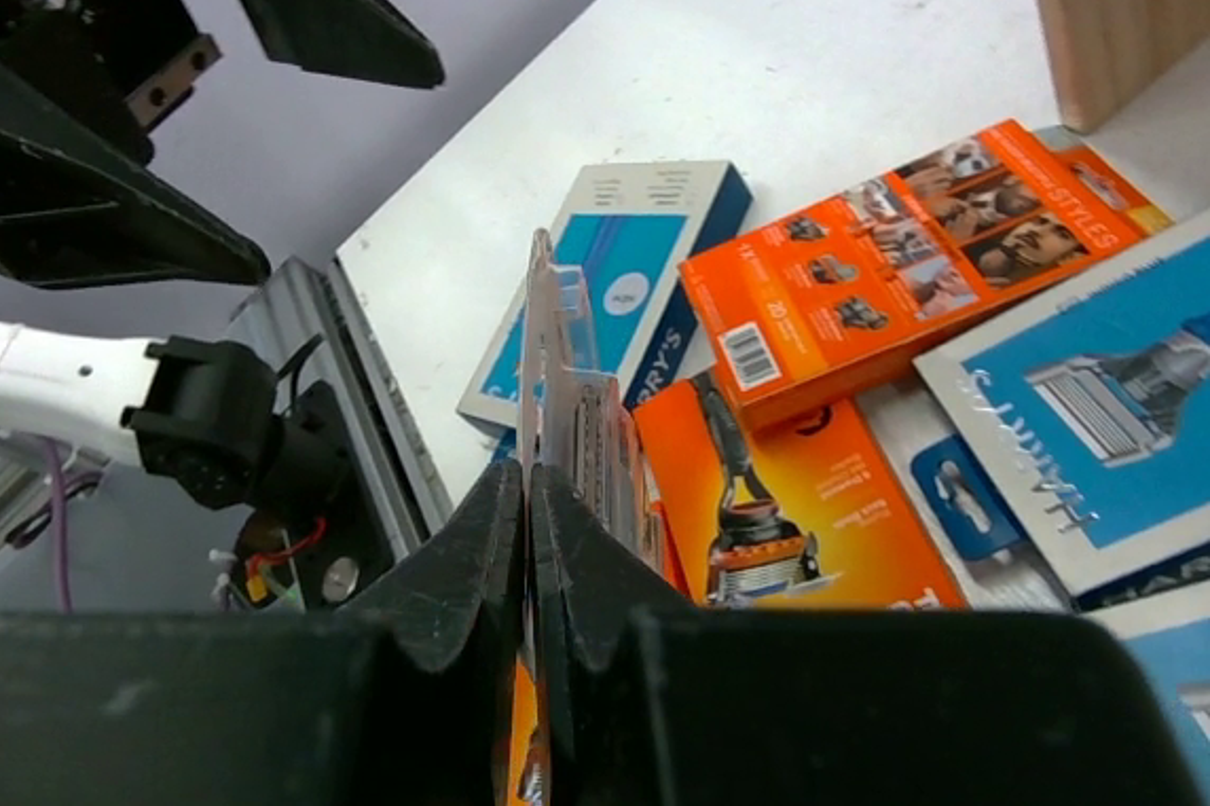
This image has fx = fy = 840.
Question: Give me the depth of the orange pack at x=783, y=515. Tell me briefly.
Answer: Looks like 14.2 in.

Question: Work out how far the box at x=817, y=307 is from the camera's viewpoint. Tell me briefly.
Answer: About 14.8 in.

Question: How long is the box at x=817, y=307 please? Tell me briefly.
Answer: close to 7.8 in

